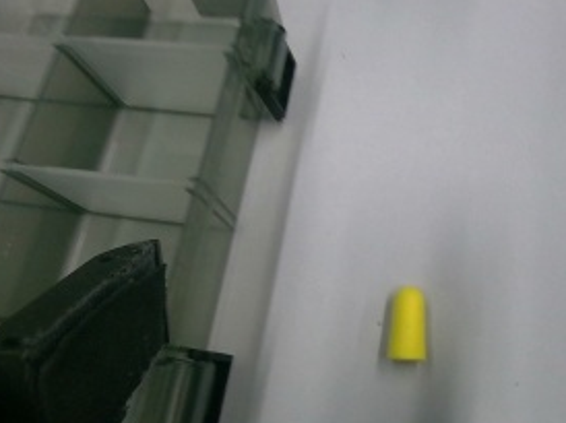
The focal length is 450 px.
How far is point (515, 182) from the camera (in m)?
0.170
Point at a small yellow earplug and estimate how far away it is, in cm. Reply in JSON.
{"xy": [407, 339], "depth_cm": 14.4}
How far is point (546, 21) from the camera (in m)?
0.190
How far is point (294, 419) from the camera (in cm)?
15.1
